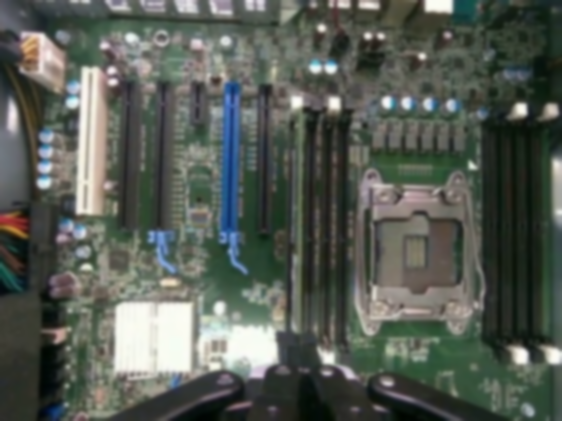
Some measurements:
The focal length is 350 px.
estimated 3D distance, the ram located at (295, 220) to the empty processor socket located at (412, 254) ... 7.7 centimeters
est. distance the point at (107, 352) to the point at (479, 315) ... 23.4 centimeters
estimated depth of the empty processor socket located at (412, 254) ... 21.7 centimeters
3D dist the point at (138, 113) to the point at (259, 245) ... 11.1 centimeters
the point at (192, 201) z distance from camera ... 21.4 centimeters
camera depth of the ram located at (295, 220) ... 21.5 centimeters
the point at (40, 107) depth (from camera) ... 20.7 centimeters
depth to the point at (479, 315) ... 21.9 centimeters
